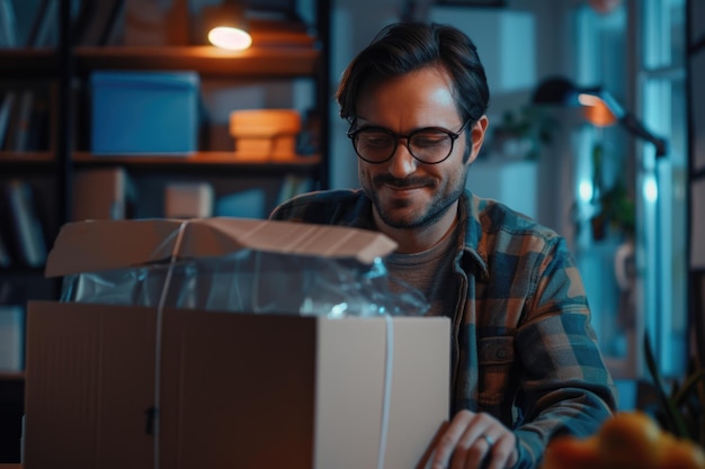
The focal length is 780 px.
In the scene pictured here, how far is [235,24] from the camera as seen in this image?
260cm

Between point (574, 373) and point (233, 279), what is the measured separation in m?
0.53

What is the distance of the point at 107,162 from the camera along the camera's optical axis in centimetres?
287

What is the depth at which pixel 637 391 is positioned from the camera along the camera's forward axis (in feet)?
9.11

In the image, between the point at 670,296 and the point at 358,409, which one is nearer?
the point at 358,409

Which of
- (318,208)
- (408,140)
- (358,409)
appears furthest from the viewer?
(318,208)

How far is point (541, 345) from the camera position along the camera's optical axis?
3.66 ft

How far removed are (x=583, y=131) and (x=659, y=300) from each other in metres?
0.95

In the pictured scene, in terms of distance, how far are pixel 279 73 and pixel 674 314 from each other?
1972 mm

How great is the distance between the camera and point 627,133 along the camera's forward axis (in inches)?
138

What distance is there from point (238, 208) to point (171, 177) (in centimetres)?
31

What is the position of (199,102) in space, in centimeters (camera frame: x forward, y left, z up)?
(299, 59, 51)

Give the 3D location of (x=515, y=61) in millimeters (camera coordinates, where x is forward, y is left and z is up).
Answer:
(3750, -784, 835)

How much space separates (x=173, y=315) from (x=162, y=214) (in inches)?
92.5

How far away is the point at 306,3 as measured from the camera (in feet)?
10.8

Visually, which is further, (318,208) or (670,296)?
(670,296)

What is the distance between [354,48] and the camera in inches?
145

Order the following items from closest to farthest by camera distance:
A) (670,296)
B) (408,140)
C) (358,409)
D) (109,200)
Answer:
(358,409), (408,140), (109,200), (670,296)

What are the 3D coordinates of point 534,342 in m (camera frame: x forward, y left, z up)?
(1.13, -0.26, -0.16)

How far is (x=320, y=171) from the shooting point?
112 inches

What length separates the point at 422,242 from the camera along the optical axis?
1.32 m

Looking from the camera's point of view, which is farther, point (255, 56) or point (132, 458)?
point (255, 56)

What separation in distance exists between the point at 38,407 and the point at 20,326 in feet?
7.03
